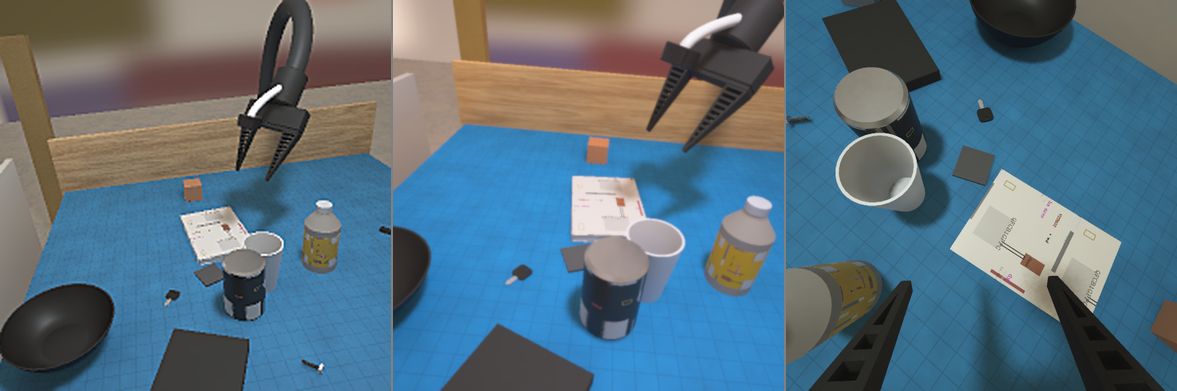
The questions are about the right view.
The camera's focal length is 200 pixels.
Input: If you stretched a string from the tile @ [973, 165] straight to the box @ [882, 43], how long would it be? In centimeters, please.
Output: Just about 25.7 centimeters.
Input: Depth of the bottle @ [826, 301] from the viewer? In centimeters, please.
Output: The bottle @ [826, 301] sits about 15.7 centimeters away.
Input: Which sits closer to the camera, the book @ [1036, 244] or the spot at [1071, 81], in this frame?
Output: The book @ [1036, 244] is nearer the lens.
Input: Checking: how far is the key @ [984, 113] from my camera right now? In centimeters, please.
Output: 32.7 centimeters, roughly.
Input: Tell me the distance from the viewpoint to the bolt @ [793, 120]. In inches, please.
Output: I'd estimate 11.5 inches.
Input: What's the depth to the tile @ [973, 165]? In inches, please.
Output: It's 11.8 inches away.
